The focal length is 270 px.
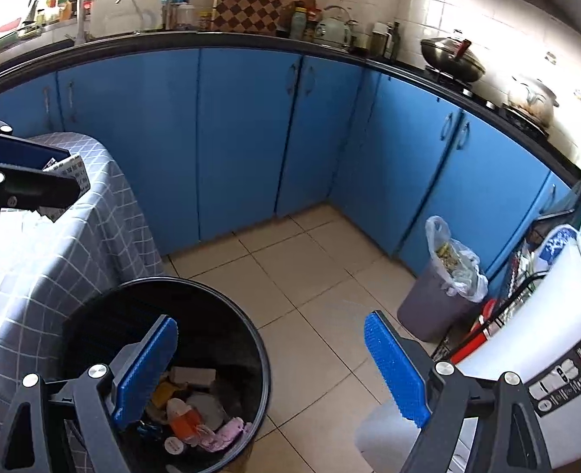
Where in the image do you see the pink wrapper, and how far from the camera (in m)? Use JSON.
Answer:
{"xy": [222, 434], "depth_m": 0.303}

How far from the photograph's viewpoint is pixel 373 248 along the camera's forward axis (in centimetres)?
123.2

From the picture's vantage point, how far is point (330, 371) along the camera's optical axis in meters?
0.76

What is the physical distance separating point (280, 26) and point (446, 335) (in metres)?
1.52

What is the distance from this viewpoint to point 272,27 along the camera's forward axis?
93.1cm

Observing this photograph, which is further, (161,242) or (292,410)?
(161,242)

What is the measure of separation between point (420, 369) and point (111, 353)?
1.180 feet

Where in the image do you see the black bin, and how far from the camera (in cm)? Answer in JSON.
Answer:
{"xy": [257, 365], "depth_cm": 24.2}

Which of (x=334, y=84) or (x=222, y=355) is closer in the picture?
(x=222, y=355)

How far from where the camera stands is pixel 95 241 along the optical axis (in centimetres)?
24.2

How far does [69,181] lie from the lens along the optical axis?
0.305ft

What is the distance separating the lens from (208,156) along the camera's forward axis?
2.587 ft

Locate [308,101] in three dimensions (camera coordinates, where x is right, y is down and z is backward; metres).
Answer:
(0.072, -0.491, -0.888)

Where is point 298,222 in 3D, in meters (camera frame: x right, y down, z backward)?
(0.037, -0.064, -1.263)

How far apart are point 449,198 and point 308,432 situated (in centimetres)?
91.5

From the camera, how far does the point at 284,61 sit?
718 millimetres

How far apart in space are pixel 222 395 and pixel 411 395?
37.7 cm

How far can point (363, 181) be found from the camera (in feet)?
3.85
